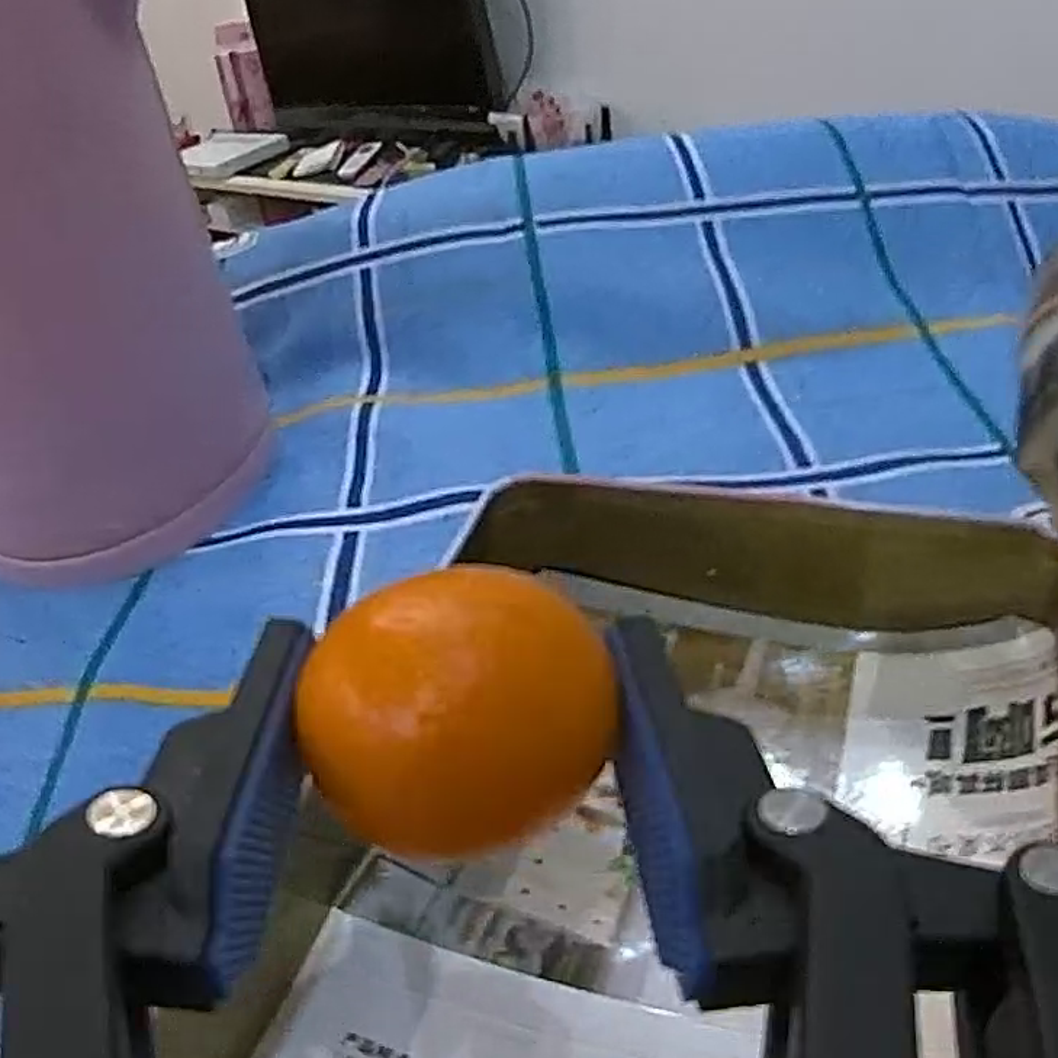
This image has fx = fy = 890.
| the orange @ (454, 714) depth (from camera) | 9 cm |
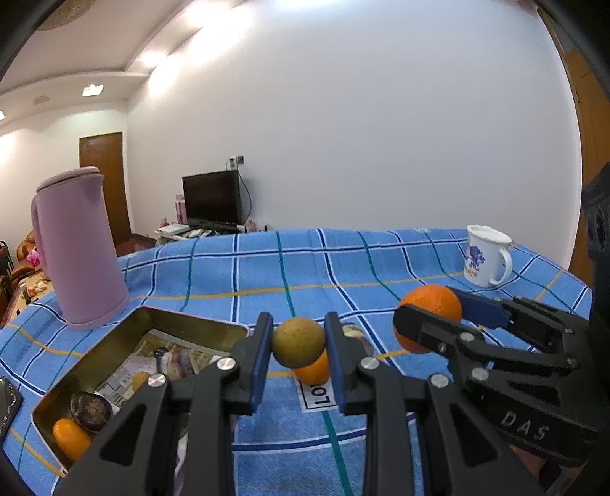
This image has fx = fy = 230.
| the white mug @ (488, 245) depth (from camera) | 30 cm |
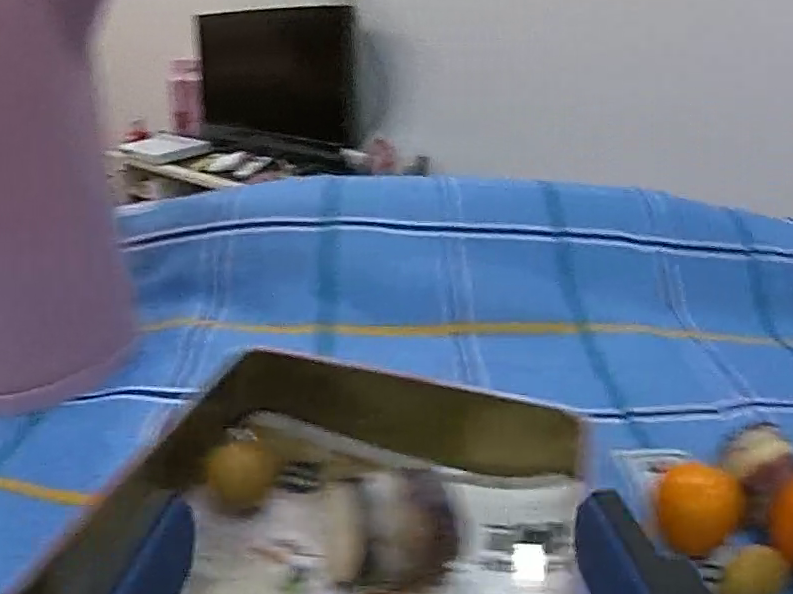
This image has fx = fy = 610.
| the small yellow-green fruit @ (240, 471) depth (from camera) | 23 cm |
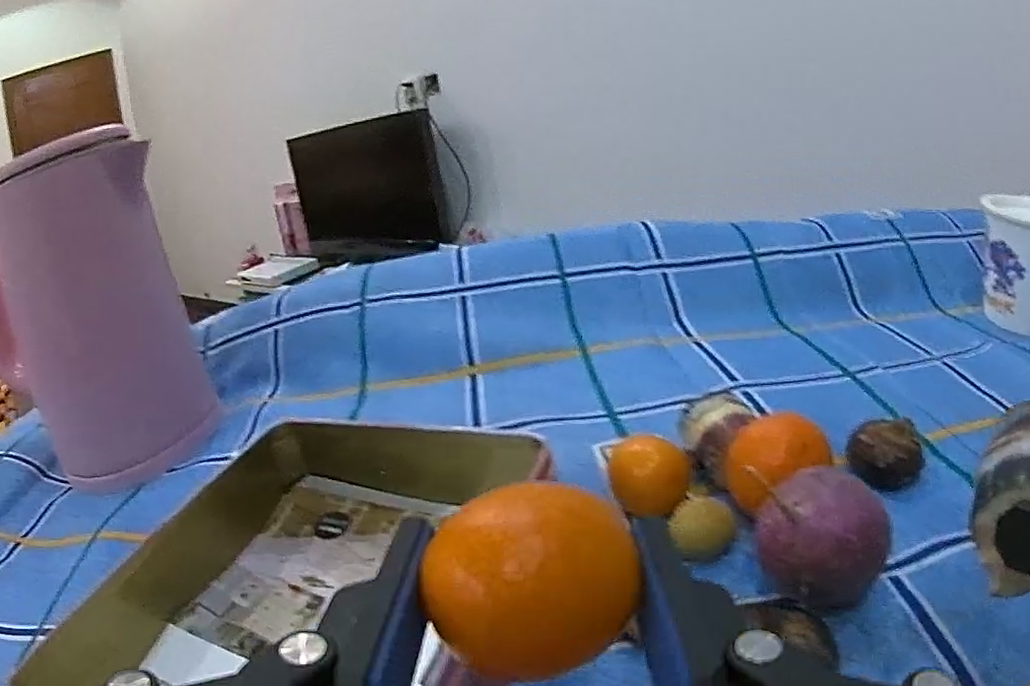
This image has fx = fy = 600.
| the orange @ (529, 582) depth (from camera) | 9 cm |
